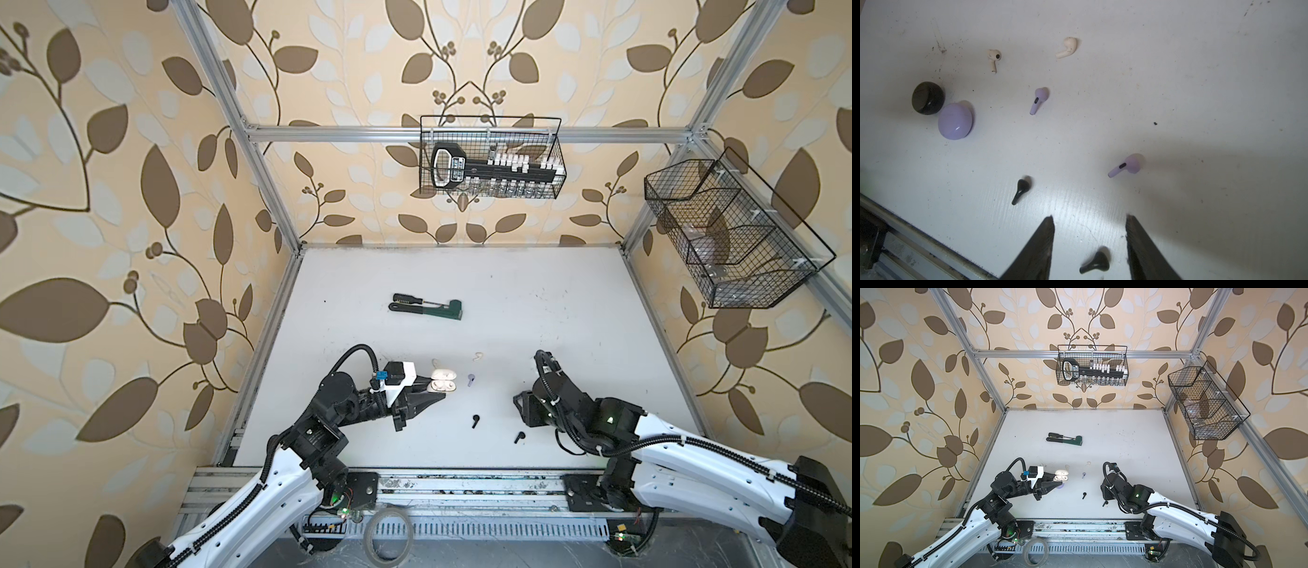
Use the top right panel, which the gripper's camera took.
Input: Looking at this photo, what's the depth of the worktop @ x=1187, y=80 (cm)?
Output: 15.9 cm
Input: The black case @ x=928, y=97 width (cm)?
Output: 4.8 cm
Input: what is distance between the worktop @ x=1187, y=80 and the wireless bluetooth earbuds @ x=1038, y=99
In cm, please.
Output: 17.0 cm
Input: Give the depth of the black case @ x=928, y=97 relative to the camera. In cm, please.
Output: 24.1 cm
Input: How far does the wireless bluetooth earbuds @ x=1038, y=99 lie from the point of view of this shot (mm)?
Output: 202 mm
